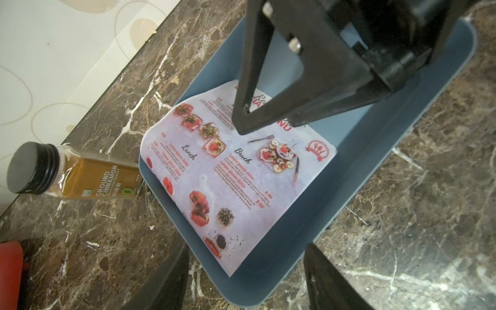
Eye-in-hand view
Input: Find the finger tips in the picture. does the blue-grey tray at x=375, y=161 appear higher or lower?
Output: higher
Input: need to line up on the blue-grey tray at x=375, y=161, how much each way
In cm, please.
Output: right: 9.8 centimetres / up: 2.4 centimetres
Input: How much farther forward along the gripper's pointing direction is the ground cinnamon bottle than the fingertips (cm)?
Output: 7.7 centimetres
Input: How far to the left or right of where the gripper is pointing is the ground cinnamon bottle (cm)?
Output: left: 16.2 centimetres
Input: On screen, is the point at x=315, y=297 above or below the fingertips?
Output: below
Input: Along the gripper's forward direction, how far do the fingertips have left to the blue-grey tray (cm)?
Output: 5.3 centimetres
